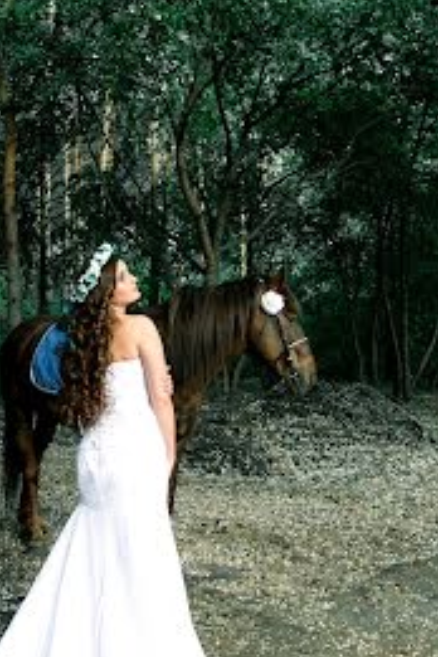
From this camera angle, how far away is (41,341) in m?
7.21

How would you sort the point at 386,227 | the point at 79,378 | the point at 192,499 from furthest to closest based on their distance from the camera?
the point at 386,227
the point at 192,499
the point at 79,378

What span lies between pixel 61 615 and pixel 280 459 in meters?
8.35

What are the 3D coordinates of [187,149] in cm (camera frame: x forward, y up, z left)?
(1620, 314, 55)

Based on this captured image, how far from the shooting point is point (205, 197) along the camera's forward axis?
1731 cm

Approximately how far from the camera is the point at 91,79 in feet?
49.6

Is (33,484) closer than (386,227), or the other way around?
(33,484)

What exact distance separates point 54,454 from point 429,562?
215 inches

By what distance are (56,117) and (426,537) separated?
1108 cm

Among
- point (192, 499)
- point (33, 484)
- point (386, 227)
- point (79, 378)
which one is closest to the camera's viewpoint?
point (79, 378)

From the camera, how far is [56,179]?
72.3ft

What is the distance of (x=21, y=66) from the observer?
1515cm

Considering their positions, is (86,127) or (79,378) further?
(86,127)

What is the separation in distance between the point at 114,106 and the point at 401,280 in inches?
253

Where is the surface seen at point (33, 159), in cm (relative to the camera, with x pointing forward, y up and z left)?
(1717, 316, 346)

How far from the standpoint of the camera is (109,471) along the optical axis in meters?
3.93

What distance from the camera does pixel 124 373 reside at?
4052mm

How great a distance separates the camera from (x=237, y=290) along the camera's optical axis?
26.2 feet

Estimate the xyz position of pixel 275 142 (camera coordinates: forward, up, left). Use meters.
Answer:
(16.48, 3.31, -1.00)

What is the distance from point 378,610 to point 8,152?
11.5 m

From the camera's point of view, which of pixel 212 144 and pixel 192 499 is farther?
pixel 212 144

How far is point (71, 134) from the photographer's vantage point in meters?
16.8

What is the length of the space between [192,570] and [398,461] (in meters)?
5.81
